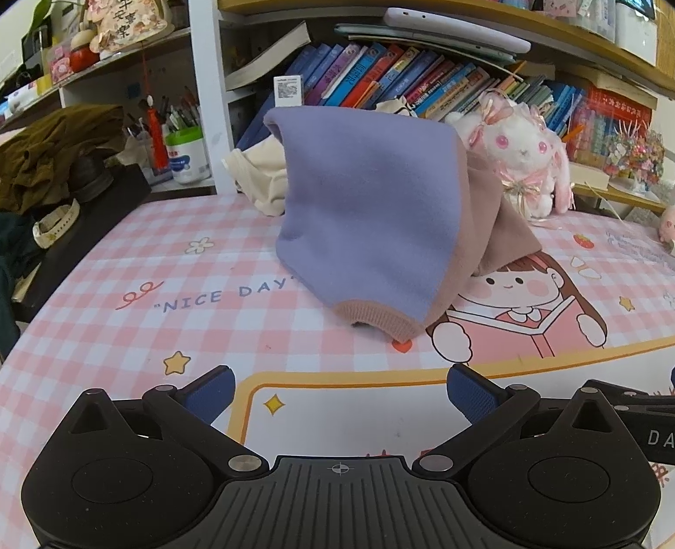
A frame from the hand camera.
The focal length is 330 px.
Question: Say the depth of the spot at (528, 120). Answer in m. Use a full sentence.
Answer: From the lens, the spot at (528, 120) is about 0.365 meters away.

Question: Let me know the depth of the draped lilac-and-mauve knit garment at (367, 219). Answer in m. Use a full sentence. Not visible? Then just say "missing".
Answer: Relative to the camera, the draped lilac-and-mauve knit garment at (367, 219) sits at a depth of 0.311 meters.

